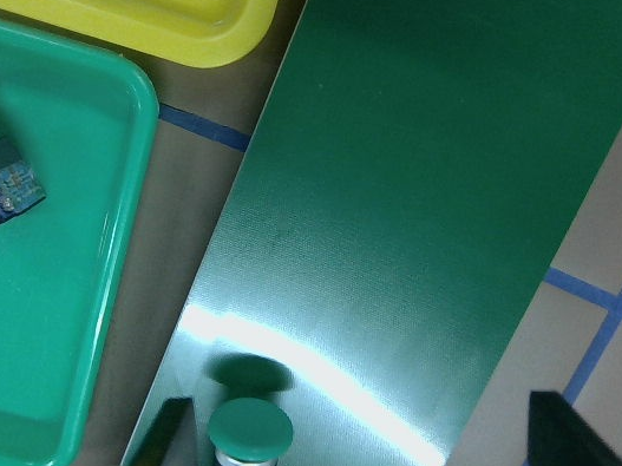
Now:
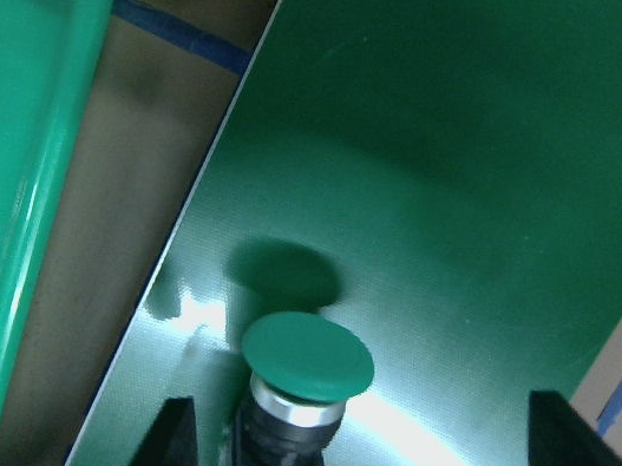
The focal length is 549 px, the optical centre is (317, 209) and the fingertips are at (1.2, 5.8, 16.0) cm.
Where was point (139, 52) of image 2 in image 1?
[179, 143]
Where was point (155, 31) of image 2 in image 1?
[188, 128]
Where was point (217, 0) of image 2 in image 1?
[230, 104]
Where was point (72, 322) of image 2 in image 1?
[137, 336]
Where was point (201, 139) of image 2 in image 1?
[222, 199]
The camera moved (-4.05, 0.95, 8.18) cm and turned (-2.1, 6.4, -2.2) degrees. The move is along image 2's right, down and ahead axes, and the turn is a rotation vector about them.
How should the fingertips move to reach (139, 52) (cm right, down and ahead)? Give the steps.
Match in image 1: (179, 143)
Lens distortion: small
Corrected for the turn = (179, 143) rotated by (2.1, -6.4, 2.2) degrees = (114, 113)
Shift in y = 113 - 52 = 61 px
Pixels from centre = 113 - 209 = -96 px
Depth = (focal length * move down - pixels from centre * move ahead) / shift = (549 * 0.95 - (-96) * 8.18) / 61 = (521.55 - (-785.28)) / 61 = 1306.83 / 61 = 21.4 cm
Right of the camera = (x - centre x) * depth / focal length = (139 - 317) * 21.4 / 549 = -6.9 cm
Down from the camera = (y - centre y) * depth / focal length = (52 - 209) * 21.4 / 549 = -6.1 cm
From the fingertips = (right, down, depth) - fingertips = (-6.9, -6.1, 21.4) - (1.2, 5.8, 16.0) = (-8.1, -11.9, 5.4) cm
Between the fingers? no
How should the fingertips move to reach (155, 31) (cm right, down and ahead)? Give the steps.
Match in image 1: (188, 128)
Lens distortion: small
Corrected for the turn = (188, 128) rotated by (2.1, -6.4, 2.2) degrees = (124, 98)
Shift in y = 98 - 31 = 67 px
Pixels from centre = 98 - 209 = -111 px
Depth = (focal length * move down - pixels from centre * move ahead) / shift = (549 * 0.95 - (-111) * 8.18) / 67 = (521.55 - (-907.98)) / 67 = 1429.53 / 67 = 21.3 cm
Right of the camera = (x - centre x) * depth / focal length = (155 - 317) * 21.3 / 549 = -6.3 cm
Down from the camera = (y - centre y) * depth / focal length = (31 - 209) * 21.3 / 549 = -6.9 cm
From the fingertips = (right, down, depth) - fingertips = (-6.3, -6.9, 21.3) - (1.2, 5.8, 16.0) = (-7.5, -12.7, 5.3) cm
Between the fingers? no
